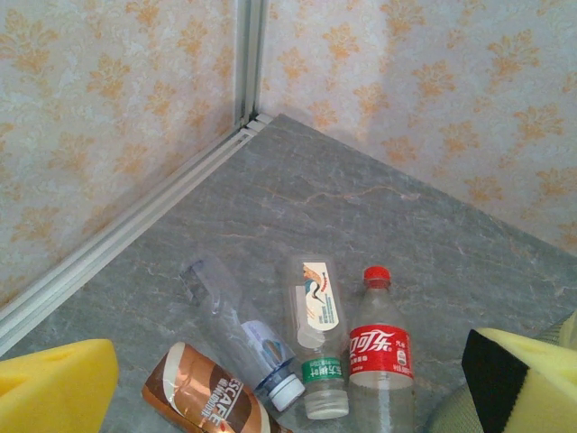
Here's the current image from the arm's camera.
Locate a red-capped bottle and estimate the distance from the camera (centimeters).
(379, 346), 34.3cm
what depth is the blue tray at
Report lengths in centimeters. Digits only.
no blue tray in view
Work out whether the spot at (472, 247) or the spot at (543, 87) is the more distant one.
spot at (472, 247)
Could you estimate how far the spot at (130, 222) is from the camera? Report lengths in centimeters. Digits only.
48.9
